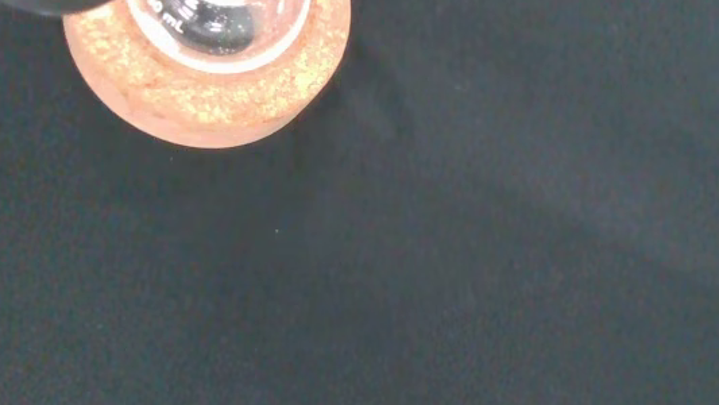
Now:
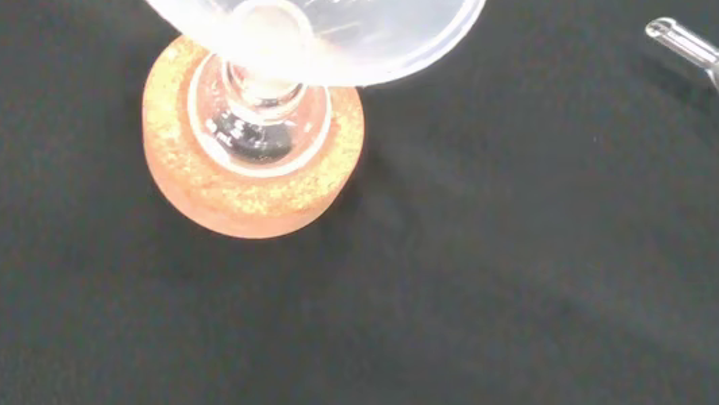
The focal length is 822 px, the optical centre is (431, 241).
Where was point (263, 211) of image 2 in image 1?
[226, 119]
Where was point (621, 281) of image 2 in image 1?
[636, 199]
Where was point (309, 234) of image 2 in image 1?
[278, 140]
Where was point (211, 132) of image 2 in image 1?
[154, 13]
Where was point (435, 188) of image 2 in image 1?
[429, 85]
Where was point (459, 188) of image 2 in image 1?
[458, 86]
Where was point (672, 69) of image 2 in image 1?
out of view
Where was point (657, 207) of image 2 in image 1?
[679, 111]
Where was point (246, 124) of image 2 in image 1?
[202, 4]
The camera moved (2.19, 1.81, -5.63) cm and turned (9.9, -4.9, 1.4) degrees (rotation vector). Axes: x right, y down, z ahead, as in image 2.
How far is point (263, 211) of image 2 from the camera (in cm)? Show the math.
In image 1: (226, 119)
Lens distortion: small
With the camera's turn undone = (226, 119) rotated by (-9.9, 4.9, -1.4) degrees = (300, 267)
Shift in y = 267 - 211 = 56 px
Pixels from centre = 267 - 241 = 26 px
Depth = (focal length * move down - pixels from centre * move ahead) / shift = (822 * 1.81 - 26 * (-5.63)) / 56 = (1487.82 - (-146.38)) / 56 = 1634.2 / 56 = 29.2 cm
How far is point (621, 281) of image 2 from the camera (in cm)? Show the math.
In image 1: (636, 199)
Lens distortion: small
With the camera's turn undone = (636, 199) rotated by (-9.9, 4.9, -1.4) degrees = (715, 336)
Shift in x = 715 - 621 = 94 px
Pixels from centre = 715 - 431 = 284 px
Depth = (focal length * move right - pixels from centre * move ahead) / shift = (822 * 2.19 - 284 * (-5.63)) / 94 = (1800.18 - (-1598.92)) / 94 = 3399.1 / 94 = 36.2 cm
